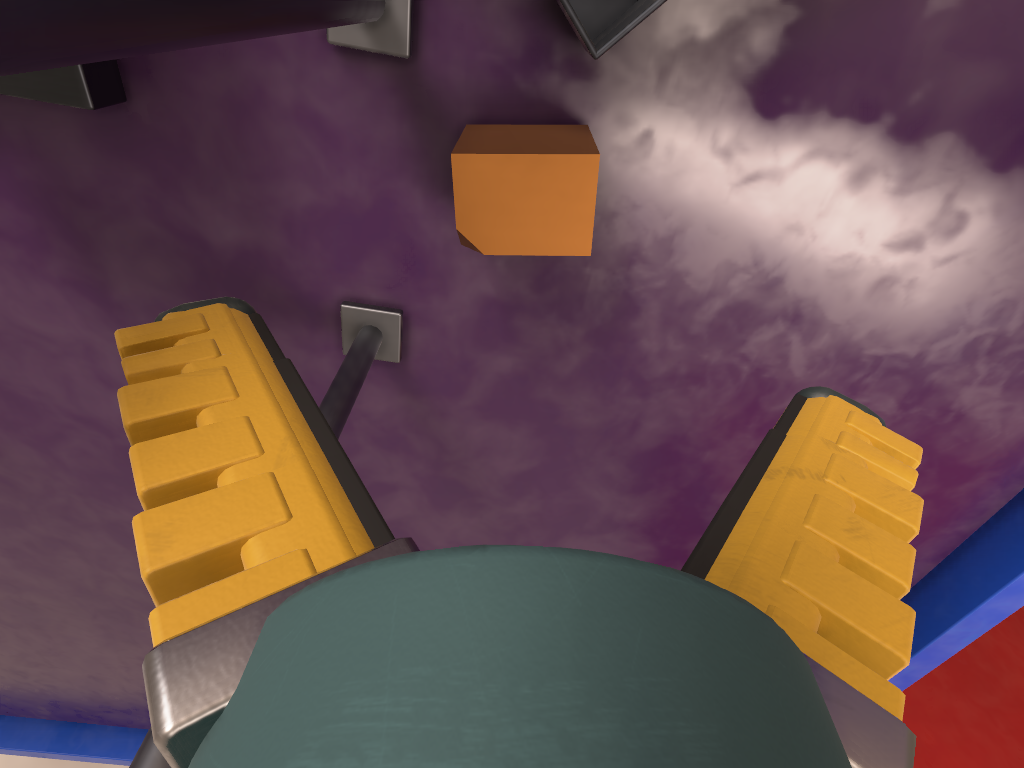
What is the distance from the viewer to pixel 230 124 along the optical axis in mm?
303

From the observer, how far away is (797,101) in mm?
285

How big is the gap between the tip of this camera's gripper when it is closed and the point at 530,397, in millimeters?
300

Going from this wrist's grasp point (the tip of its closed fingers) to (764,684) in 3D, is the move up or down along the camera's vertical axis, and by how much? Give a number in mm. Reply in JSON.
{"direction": "down", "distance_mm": 21}

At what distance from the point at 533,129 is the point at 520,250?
0.242ft

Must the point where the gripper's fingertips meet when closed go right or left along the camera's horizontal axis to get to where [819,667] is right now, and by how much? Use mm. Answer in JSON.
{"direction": "right", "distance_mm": 31}

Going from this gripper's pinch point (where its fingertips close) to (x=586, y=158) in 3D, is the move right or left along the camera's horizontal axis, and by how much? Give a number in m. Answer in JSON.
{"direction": "right", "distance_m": 0.032}

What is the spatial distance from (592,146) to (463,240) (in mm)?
80

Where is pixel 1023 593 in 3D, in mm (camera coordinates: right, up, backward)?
(486, -199, -488)

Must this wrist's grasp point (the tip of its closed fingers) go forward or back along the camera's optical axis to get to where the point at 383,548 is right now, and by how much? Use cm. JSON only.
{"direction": "back", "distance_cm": 5.8}

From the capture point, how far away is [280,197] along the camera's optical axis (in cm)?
32.8

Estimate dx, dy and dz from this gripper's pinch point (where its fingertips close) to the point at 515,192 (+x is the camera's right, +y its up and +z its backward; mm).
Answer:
(-2, 97, -134)

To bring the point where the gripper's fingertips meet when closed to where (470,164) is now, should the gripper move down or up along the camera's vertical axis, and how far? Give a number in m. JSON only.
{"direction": "up", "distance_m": 0.108}

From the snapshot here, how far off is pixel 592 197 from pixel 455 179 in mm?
67

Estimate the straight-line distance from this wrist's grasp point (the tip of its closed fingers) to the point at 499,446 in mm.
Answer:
338

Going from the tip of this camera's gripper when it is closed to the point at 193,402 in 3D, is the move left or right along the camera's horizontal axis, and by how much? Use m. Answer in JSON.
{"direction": "left", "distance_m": 0.051}

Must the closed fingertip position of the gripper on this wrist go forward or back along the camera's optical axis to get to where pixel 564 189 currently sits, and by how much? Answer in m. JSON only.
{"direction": "forward", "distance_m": 0.132}

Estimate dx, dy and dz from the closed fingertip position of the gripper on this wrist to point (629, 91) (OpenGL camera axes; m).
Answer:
(0.062, 0.166, -0.167)

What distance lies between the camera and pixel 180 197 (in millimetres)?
330

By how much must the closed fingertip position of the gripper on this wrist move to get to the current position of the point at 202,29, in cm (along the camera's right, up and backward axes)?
(-7.5, 8.5, 0.0)
